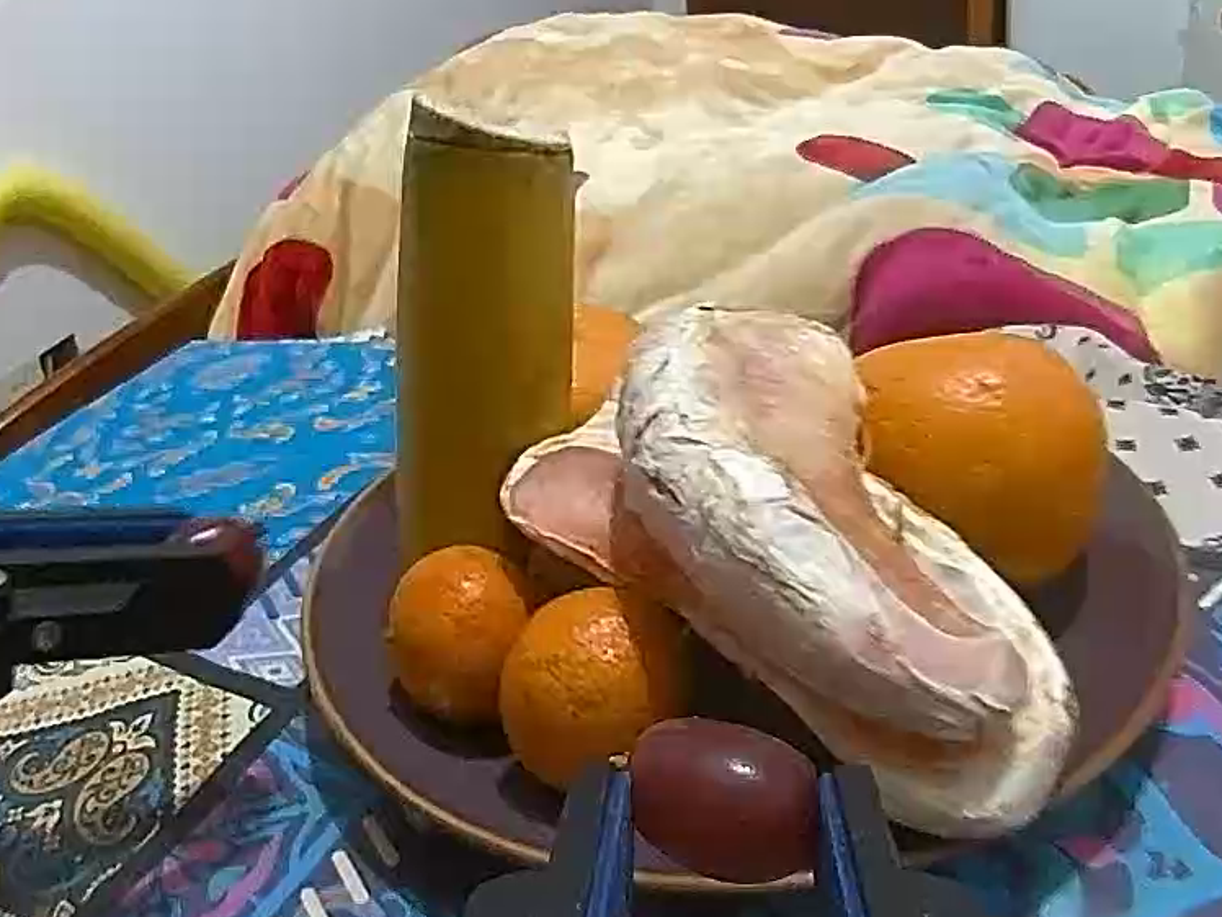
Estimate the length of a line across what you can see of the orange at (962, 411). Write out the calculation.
Actual size ≈ 5.7 cm
Edges: (882, 348), (1097, 517)
Size in pixels = √((1097 - 882)² + (517 - 348)²) = 273 px
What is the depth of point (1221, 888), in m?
0.16
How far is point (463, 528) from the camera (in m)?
0.20
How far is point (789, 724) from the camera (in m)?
0.16
